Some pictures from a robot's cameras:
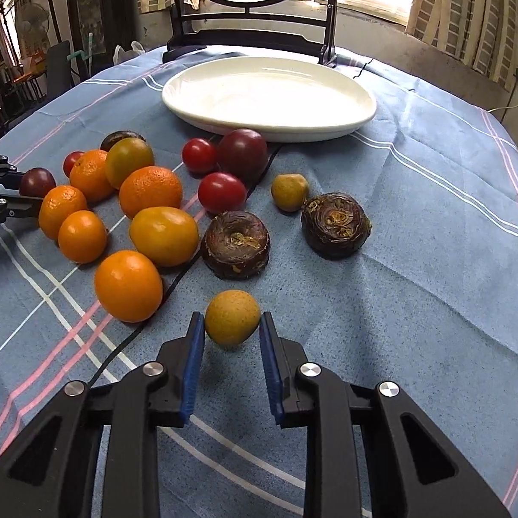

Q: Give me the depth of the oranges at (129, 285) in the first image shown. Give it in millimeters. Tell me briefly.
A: 122 millimetres.
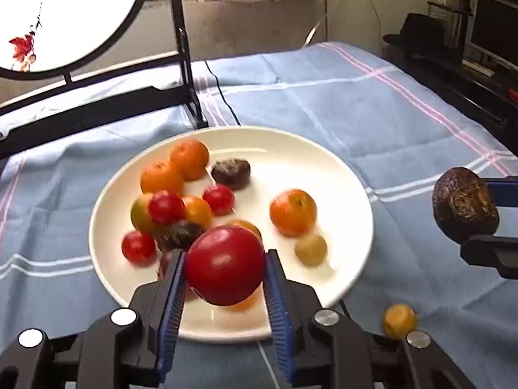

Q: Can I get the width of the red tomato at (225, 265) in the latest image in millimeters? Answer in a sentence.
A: My estimate is 31 millimetres.
